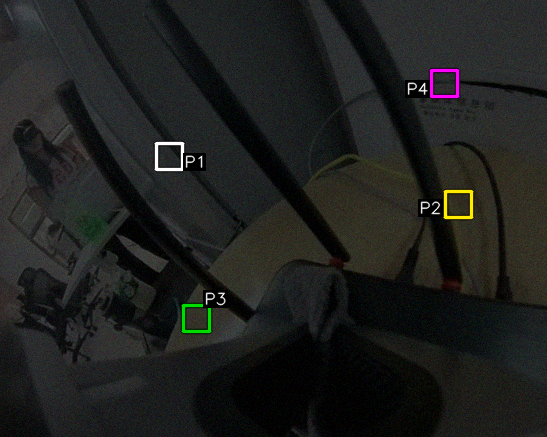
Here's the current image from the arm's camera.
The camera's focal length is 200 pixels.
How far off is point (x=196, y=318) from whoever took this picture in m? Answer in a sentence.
In camera coordinates, point (x=196, y=318) has a depth of 0.229 m.
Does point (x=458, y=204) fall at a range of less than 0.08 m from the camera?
No.
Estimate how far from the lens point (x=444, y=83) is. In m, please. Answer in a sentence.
Looking through the camera, point (x=444, y=83) is about 0.166 m away.
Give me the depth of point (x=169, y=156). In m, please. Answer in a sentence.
Point (x=169, y=156) lies at roughly 0.264 m from the camera.
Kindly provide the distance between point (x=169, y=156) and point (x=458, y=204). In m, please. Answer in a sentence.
The actual distance between point (x=169, y=156) and point (x=458, y=204) is close to 0.353 m.
